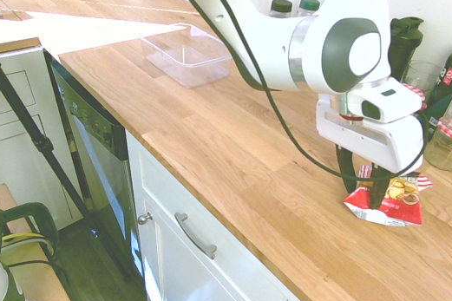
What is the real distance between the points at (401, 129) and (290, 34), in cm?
18.7
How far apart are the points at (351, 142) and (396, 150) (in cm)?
9.6
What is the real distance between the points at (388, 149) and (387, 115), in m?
0.06
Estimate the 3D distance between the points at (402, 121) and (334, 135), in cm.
14.2
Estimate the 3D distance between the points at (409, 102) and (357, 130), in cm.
9.5
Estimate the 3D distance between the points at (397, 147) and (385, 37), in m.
0.14
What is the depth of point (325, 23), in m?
0.37
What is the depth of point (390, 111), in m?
0.42
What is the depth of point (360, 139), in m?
0.51
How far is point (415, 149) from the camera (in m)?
0.44
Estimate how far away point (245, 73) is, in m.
0.46
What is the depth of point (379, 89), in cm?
45.4
